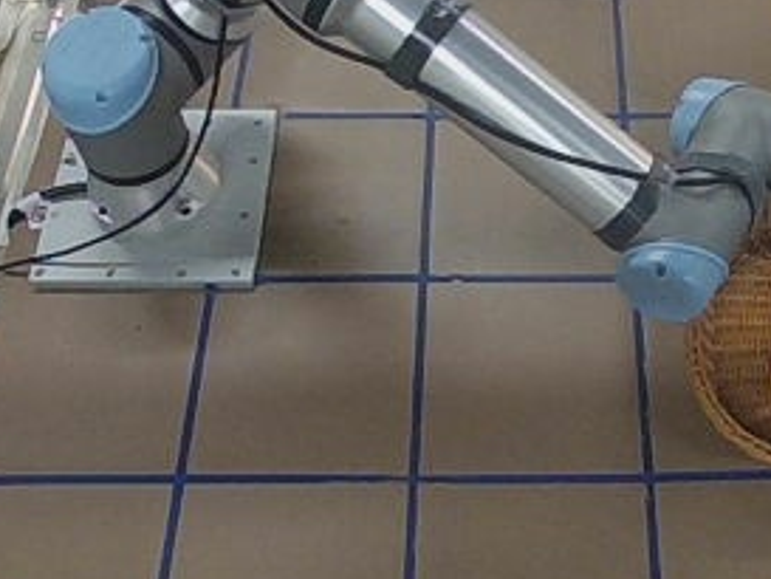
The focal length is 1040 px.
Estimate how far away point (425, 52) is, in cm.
73.8
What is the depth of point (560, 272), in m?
1.187
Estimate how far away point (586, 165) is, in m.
0.759
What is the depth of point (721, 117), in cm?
83.3
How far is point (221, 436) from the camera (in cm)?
108.8
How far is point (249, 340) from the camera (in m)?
1.148
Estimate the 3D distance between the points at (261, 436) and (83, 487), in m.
0.183
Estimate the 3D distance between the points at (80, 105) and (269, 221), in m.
0.259
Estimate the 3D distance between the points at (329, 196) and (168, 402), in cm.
30.9
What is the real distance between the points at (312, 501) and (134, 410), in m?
0.222
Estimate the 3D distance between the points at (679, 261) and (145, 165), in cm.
62.6
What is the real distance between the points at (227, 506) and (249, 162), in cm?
43.1
